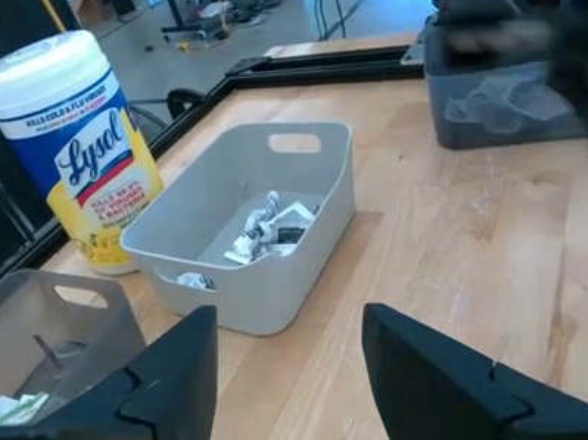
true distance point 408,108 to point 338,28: 295.1 centimeters
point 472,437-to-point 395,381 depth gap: 2.3 centimeters
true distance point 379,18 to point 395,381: 338.2 centimeters
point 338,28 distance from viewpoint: 331.4 centimeters
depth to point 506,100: 47.0 centimeters
